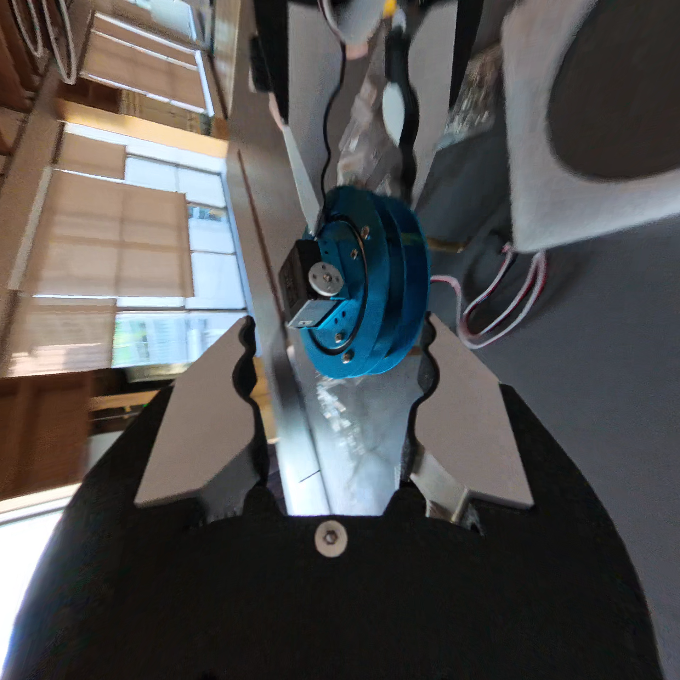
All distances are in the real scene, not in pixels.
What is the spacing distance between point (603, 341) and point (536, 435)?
0.090 meters

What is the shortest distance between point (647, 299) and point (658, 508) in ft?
0.276

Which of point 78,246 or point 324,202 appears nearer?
point 324,202

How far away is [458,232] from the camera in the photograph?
188 millimetres

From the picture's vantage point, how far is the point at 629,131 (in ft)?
0.379

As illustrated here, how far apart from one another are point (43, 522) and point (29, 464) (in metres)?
0.517

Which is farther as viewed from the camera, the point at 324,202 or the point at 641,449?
the point at 324,202

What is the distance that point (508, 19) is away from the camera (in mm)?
141

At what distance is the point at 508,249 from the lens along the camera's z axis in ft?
0.514

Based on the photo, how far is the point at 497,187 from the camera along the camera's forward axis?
164 mm

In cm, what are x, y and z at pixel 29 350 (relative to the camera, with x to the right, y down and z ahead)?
(-306.3, 10.0, 281.9)

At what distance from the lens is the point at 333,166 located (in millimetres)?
324

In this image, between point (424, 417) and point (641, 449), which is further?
point (641, 449)

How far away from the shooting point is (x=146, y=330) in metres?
3.595

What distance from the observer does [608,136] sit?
4.76 inches

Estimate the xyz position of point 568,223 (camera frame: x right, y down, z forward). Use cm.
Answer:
(10.1, -5.2, 12.6)

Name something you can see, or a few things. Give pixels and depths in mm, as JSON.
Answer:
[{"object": "dark grey table", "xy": [588, 386], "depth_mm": 132}, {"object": "blue round turntable assembly", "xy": [371, 290], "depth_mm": 148}]

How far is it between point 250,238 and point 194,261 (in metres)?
4.464
